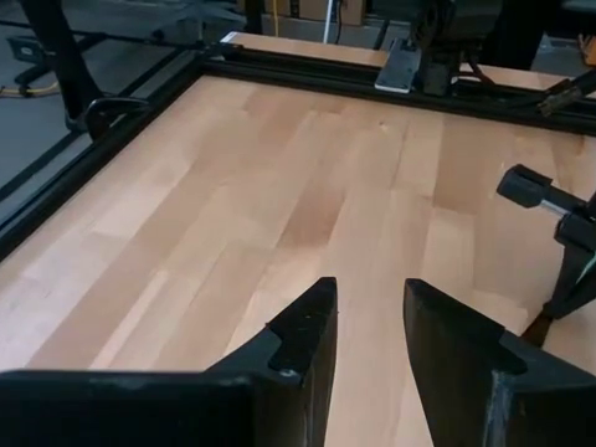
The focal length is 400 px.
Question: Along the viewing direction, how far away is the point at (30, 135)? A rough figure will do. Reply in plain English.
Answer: The point at (30, 135) sits 218cm from the camera.

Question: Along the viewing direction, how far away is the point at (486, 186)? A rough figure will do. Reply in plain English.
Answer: The point at (486, 186) sits 45cm from the camera.

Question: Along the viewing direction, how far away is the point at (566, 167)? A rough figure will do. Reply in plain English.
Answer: The point at (566, 167) sits 48cm from the camera.

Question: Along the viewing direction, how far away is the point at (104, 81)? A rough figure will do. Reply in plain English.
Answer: The point at (104, 81) sits 265cm from the camera.

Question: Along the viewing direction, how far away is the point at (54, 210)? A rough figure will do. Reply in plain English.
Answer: The point at (54, 210) sits 44cm from the camera.

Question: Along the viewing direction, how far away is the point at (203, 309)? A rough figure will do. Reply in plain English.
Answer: The point at (203, 309) sits 35cm from the camera.

